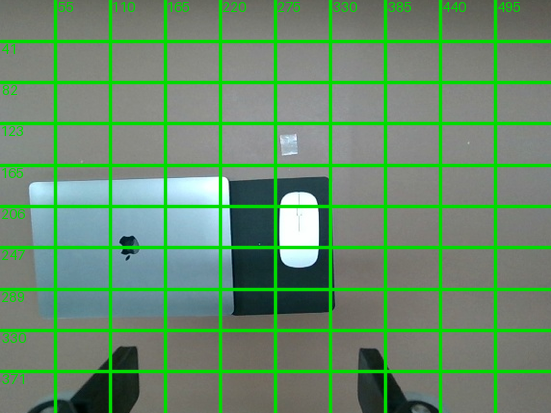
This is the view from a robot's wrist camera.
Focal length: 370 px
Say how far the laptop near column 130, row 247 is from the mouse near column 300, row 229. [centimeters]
The actual distance between the laptop near column 130, row 247 and the mouse near column 300, row 229 is close to 25.5 centimeters.
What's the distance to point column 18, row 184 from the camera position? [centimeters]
The camera sees point column 18, row 184 at a depth of 56.6 centimeters.
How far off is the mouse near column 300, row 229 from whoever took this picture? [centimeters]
As far as I can tell, the mouse near column 300, row 229 is 56.1 centimeters from the camera.
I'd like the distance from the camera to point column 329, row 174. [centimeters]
From the lens, point column 329, row 174 is about 55.8 centimeters away.
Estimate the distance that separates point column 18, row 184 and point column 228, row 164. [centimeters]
The straight-line distance between point column 18, row 184 and point column 228, row 164 is 32.5 centimeters.
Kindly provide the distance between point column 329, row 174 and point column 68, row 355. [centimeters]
The Euclidean distance from point column 329, row 174 to point column 68, row 355 measures 49.8 centimeters.
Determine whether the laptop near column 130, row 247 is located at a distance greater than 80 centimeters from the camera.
no
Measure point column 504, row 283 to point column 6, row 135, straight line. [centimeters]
The vector from point column 504, row 283 to point column 6, row 135 has a length of 78.9 centimeters.
